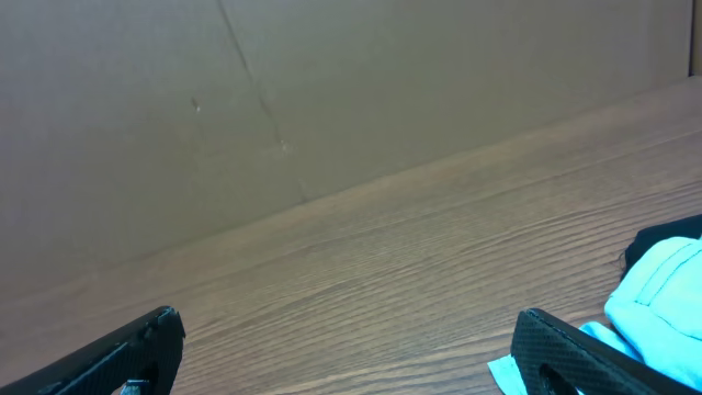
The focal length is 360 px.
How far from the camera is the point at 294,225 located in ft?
1.911

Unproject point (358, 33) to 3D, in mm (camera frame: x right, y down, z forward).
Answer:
(15, -241, 525)

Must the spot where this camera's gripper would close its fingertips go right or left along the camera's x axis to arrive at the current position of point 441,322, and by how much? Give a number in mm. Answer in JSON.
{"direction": "right", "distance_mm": 84}

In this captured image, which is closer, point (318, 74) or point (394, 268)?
point (394, 268)

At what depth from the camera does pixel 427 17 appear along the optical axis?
519 millimetres

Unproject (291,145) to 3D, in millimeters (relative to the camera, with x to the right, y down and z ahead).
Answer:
(-95, -85, 597)

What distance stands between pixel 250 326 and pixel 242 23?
415 millimetres

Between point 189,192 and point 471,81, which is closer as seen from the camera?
point 471,81

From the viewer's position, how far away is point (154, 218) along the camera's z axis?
647mm

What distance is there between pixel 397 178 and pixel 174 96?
38.0 cm

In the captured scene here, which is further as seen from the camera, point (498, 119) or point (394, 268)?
point (498, 119)

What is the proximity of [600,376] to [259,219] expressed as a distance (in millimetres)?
625

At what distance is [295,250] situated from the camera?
20.21 inches

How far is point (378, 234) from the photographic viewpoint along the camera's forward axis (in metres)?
0.478

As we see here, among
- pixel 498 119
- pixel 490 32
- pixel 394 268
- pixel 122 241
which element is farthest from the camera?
pixel 122 241

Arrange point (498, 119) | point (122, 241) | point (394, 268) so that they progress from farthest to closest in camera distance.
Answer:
1. point (122, 241)
2. point (498, 119)
3. point (394, 268)

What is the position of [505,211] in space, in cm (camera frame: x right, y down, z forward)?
(19.0, 1.8, 42.8)

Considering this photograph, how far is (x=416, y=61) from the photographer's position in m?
0.546

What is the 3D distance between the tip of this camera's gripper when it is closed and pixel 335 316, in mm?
289

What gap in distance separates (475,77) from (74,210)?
72.8 centimetres

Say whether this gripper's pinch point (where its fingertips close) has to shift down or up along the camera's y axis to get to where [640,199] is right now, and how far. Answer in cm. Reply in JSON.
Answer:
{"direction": "up", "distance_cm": 3.2}

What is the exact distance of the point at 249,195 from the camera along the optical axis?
24.95 inches

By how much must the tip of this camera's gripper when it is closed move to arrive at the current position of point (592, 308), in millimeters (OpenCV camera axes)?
(194, 54, 183)

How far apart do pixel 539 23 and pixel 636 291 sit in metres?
0.436

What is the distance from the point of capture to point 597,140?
0.494m

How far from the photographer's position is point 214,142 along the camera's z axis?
589mm

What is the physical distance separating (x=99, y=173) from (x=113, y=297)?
0.211m
